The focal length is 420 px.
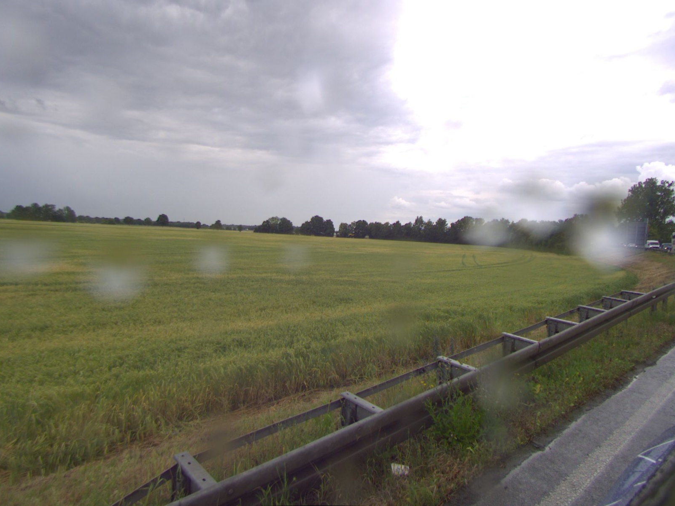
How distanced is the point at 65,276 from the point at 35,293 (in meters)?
4.33

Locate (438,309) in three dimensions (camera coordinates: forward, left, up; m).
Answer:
(13.61, -3.22, -1.74)

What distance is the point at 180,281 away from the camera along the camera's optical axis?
18.8m

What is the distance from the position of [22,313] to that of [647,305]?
14826 millimetres

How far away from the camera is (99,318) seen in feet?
32.3

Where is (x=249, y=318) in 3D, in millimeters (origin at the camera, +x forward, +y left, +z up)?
(11841, 2503, -1788)

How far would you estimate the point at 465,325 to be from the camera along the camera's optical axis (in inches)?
432

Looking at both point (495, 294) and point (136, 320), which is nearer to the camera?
point (136, 320)

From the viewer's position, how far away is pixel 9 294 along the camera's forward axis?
13.0 meters

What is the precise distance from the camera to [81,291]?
1432 cm

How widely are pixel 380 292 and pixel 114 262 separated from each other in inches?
690

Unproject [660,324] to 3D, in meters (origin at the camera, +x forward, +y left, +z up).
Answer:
(7.84, -5.78, -1.22)

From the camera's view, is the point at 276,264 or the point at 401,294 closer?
the point at 401,294

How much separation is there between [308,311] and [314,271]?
15042 mm

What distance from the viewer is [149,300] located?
13.2m

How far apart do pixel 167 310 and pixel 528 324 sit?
35.9ft

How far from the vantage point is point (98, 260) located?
87.5 feet

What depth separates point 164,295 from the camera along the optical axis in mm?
14407

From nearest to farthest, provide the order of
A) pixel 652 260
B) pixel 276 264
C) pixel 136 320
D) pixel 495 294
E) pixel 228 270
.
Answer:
pixel 136 320, pixel 495 294, pixel 228 270, pixel 276 264, pixel 652 260

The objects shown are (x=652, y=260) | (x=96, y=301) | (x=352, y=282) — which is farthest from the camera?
(x=652, y=260)

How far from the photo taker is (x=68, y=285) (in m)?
15.4

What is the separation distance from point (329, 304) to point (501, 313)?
5693 mm

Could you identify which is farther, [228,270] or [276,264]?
[276,264]
